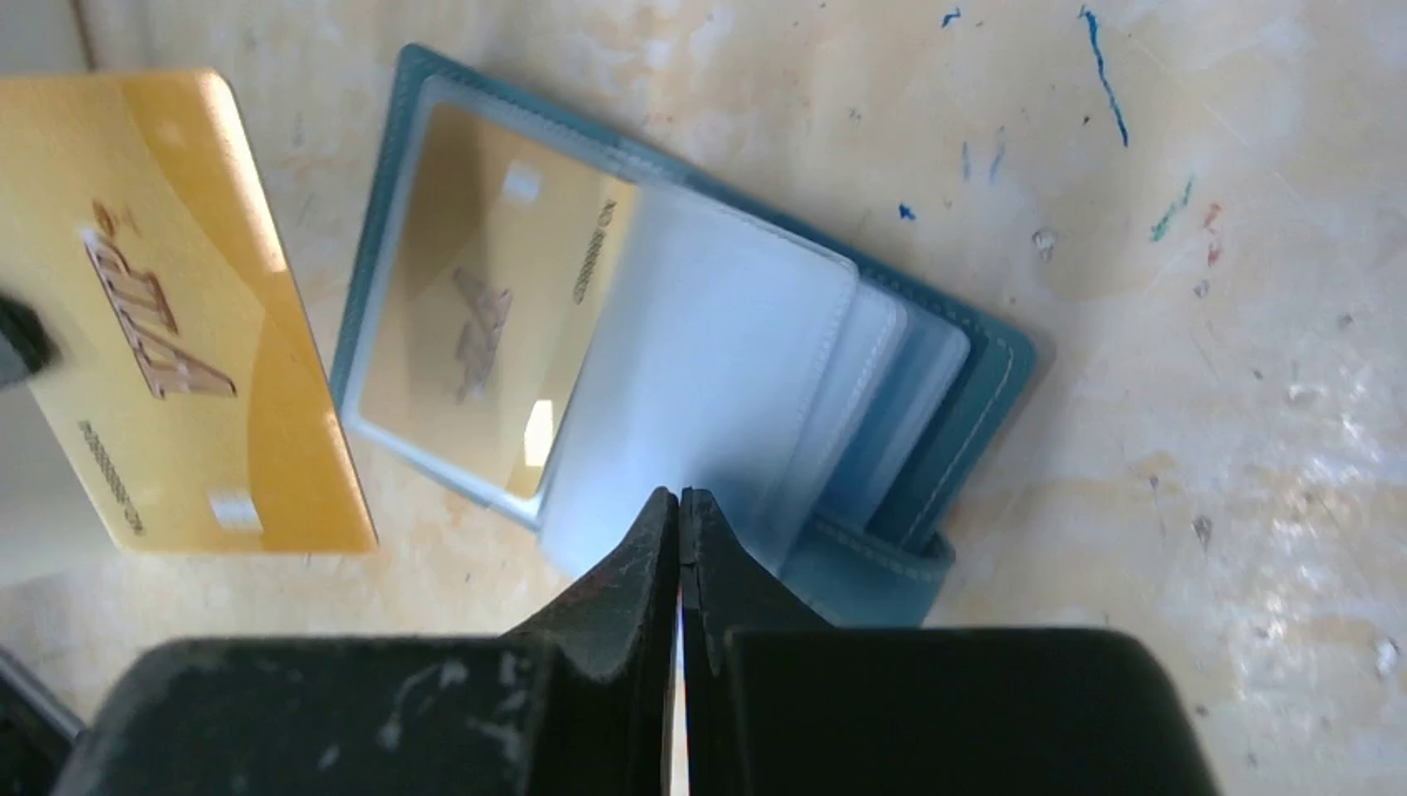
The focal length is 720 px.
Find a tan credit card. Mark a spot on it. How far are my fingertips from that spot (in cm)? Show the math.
Where the fingertips would meet: pixel (684, 502), depth ~ 14.9 cm
Tan credit card: pixel (183, 388), depth ~ 12.1 cm
Forward = object depth - fingertip depth = 12.1 - 14.9 = -2.8 cm
Right of the fingertips ~ -8.5 cm
Down from the fingertips ~ -2.3 cm
Straight-line distance = sqrt(forward**2 + right**2 + down**2) = sqrt((-2.8)**2 + (-8.5)**2 + (-2.3)**2) = 9.2 cm
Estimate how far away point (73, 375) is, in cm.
12.1
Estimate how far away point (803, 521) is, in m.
0.142
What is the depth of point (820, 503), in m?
0.144
